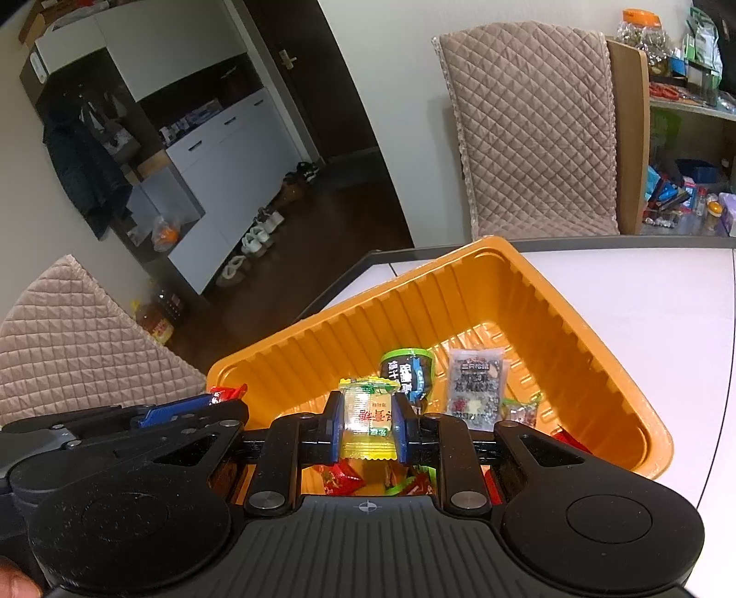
> Is the surface at (x=412, y=277) in front of the surface at (x=101, y=383), as seen from the camera?
Yes
> Is the surface at (x=613, y=315) in front of the surface at (x=463, y=538), as seen from the camera?
No
> Is the surface at (x=83, y=429) in front of the surface at (x=612, y=431), as seen from the camera?
Yes
> The surface at (x=309, y=152) is how far from the camera? Roughly is fine.
Roughly 2740 mm
> What's the distance between the surface at (x=101, y=383) and the surface at (x=612, y=431)? Roughly is fine.
Roughly 872 mm
